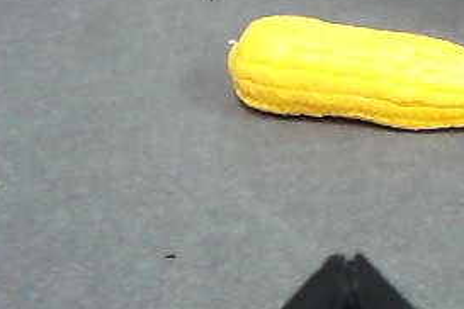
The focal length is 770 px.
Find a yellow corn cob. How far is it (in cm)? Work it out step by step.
Position in the image: (293, 65)
Edges: (364, 118), (375, 29)
Span in pixels = √((375 - 364)² + (118 - 29)²) = 90 px
Real span ≈ 4.3 cm
Depth = focal length · real span / span in pixels = 770 · 4.3 / 90 = 36.8 cm
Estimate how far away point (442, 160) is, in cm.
34.6
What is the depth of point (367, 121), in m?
0.37
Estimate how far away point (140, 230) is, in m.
0.31
